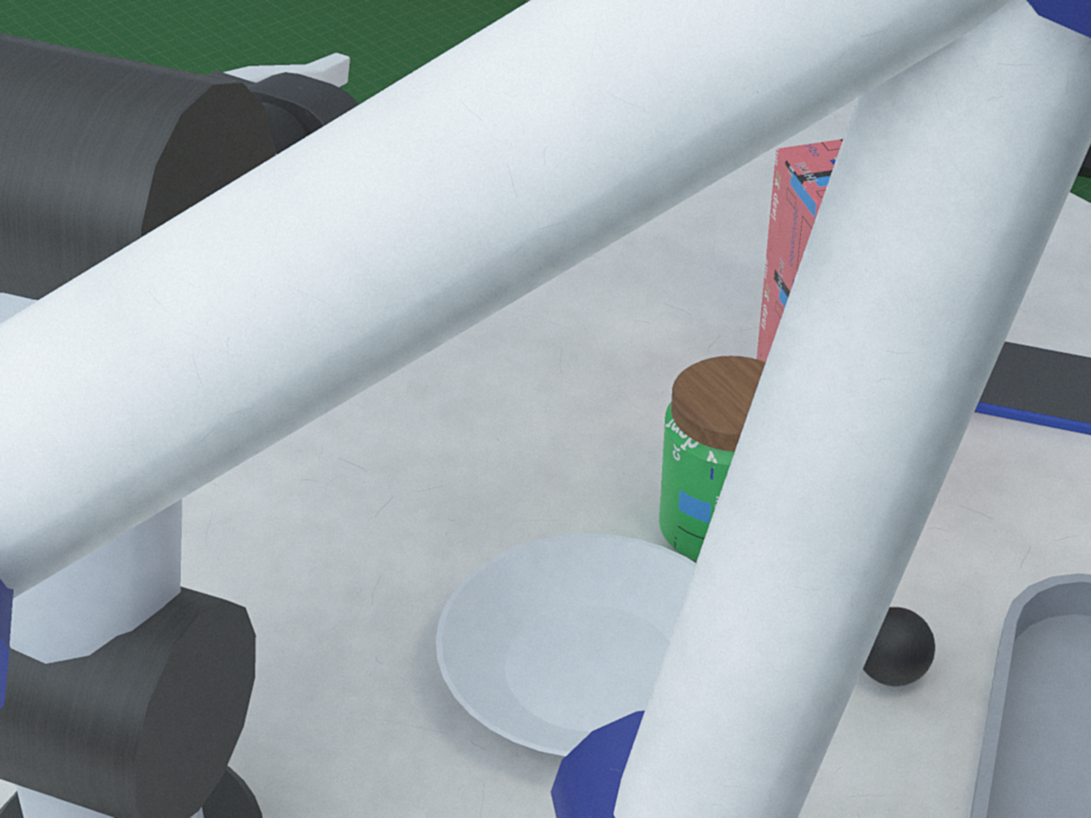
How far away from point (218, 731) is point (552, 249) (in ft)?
1.34

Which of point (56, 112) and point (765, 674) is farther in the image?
point (56, 112)

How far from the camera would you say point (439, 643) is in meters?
0.95

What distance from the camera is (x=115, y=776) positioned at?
2.358ft

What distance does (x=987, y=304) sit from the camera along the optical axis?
1.577 feet

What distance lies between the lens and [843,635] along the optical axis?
547mm

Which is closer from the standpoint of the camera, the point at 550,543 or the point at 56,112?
the point at 56,112

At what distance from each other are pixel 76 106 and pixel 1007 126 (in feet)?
1.09

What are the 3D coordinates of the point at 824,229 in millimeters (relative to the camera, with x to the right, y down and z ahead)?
(72, -47, 492)

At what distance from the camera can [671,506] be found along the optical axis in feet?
3.33

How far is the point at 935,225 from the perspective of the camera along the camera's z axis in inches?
18.31

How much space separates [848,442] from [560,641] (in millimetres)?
489

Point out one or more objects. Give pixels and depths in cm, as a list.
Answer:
- plate [561,635]: 97.9 cm

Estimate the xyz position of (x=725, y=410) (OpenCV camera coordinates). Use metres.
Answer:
(0.093, 0.001, 0.976)

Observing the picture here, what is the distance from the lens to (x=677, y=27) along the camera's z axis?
413 millimetres

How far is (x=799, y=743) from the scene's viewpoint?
22.59 inches

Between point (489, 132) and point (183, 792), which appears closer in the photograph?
point (489, 132)

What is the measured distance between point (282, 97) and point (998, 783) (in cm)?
46.3
